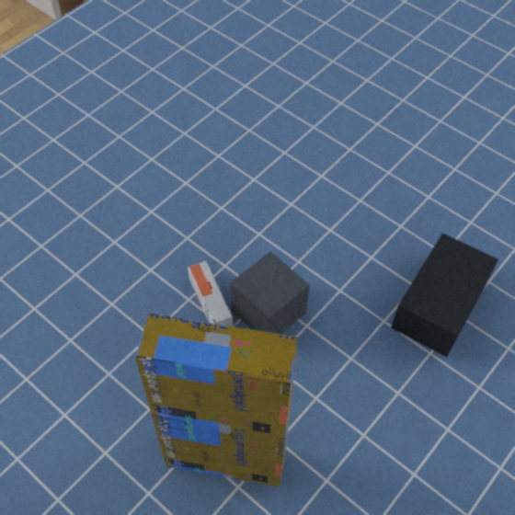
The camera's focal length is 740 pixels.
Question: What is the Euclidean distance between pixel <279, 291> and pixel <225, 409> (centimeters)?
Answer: 17.5

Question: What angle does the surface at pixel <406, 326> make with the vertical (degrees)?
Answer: 0

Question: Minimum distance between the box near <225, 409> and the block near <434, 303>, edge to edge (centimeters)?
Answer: 15.0

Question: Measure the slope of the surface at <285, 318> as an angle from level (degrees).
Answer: 90

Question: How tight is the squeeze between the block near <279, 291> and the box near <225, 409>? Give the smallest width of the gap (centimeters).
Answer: 9.2

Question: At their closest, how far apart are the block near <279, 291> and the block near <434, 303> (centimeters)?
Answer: 7.8

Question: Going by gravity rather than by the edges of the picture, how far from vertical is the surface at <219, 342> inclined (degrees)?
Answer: 90

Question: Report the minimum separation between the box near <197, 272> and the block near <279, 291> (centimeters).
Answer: 0.6

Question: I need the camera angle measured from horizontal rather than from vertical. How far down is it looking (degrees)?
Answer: 55

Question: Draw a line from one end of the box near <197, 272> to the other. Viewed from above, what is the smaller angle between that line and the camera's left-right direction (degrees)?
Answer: 67

